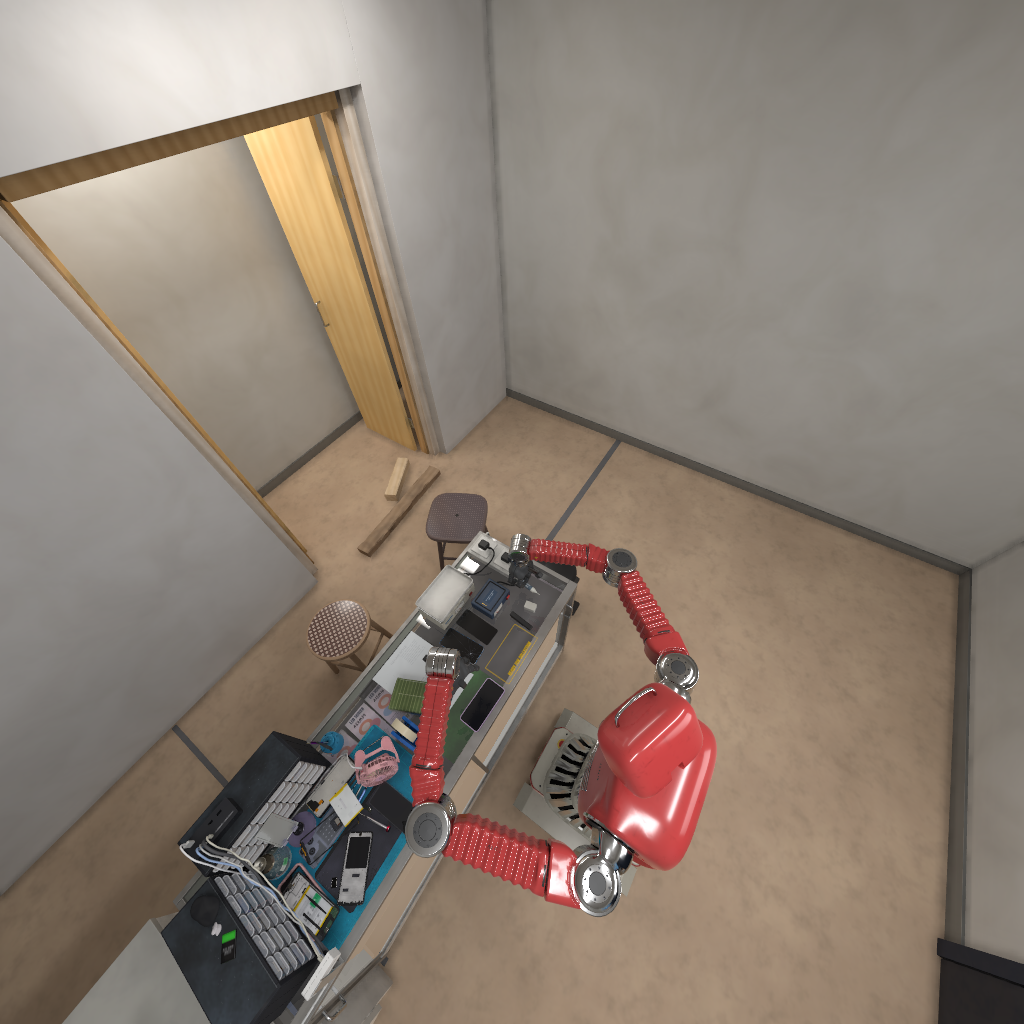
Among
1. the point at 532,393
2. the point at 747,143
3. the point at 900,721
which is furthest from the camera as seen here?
the point at 532,393

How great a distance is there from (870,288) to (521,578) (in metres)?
2.057

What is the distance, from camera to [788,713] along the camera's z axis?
2118mm

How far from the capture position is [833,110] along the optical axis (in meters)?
1.563

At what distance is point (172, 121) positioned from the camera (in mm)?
1230

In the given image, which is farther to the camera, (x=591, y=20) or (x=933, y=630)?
(x=933, y=630)

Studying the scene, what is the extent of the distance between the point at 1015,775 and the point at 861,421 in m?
1.684

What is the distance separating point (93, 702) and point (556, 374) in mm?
3224

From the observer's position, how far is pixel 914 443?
7.160ft

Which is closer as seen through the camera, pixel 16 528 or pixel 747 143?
pixel 16 528

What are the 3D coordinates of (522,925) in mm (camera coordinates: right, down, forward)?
(43, 1705, 1692)

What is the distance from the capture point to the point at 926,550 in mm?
2550

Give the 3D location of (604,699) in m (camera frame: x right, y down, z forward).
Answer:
(0.493, 1.000, 2.187)

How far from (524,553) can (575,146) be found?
7.123 feet

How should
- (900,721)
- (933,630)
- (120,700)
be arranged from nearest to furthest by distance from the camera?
(120,700)
(900,721)
(933,630)

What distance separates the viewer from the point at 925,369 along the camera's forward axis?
76.55 inches

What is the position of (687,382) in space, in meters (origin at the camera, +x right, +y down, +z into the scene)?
(1.137, -0.839, 2.658)

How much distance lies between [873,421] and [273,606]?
3528 millimetres

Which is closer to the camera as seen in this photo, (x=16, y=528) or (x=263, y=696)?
(x=16, y=528)

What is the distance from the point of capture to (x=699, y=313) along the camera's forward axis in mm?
2328

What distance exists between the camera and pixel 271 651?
7.878 feet

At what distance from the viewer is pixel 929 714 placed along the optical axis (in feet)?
6.867

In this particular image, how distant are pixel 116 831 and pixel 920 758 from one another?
3.843 meters
